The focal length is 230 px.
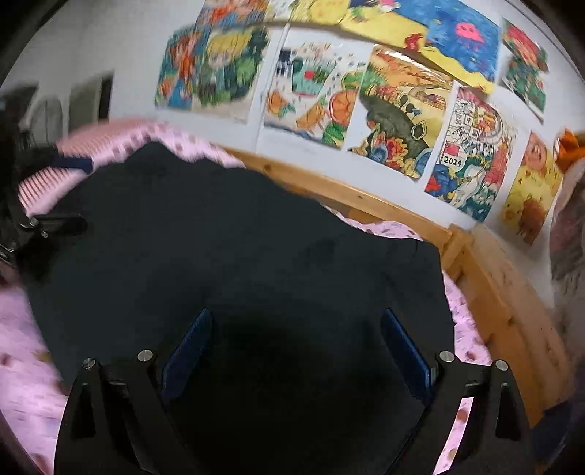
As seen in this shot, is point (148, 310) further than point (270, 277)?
No

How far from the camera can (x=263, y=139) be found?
0.665m

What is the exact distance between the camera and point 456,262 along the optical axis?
0.547 m

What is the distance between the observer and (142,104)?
706 millimetres

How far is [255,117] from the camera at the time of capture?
0.634 meters

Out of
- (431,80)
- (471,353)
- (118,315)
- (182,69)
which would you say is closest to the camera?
(118,315)

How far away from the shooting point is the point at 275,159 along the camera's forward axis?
0.684 m

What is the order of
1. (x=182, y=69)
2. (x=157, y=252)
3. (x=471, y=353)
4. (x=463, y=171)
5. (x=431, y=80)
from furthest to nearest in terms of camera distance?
(x=182, y=69) → (x=463, y=171) → (x=431, y=80) → (x=471, y=353) → (x=157, y=252)

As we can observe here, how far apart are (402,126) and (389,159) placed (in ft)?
0.364

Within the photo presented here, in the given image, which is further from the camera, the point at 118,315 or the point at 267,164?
the point at 267,164

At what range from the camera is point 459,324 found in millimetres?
246

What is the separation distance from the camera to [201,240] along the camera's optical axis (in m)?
0.159

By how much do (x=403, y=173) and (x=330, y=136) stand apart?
0.244 m

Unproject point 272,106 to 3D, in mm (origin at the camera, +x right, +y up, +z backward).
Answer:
(-70, 441, -601)

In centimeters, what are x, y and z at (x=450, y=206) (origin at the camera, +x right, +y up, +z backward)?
(49.0, 12.9, -57.9)

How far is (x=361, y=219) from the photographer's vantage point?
63.0cm

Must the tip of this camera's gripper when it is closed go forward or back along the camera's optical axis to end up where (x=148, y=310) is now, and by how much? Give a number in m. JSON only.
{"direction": "back", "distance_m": 0.020}

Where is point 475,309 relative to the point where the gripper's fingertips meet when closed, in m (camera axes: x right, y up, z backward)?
(0.439, -0.115, -0.274)

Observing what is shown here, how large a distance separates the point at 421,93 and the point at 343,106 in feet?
0.791

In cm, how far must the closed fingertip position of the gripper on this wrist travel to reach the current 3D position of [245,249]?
6.3

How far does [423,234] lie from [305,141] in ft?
1.475

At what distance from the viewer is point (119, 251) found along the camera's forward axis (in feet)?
0.423

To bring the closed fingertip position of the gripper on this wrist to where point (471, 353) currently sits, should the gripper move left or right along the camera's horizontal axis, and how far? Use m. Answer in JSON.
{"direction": "right", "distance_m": 0.225}

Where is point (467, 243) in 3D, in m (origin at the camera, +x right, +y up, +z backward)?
(0.514, 0.011, -0.527)

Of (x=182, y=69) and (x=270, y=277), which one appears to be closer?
(x=270, y=277)

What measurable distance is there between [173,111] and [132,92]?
1.244 ft

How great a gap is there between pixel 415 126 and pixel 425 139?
0.152ft
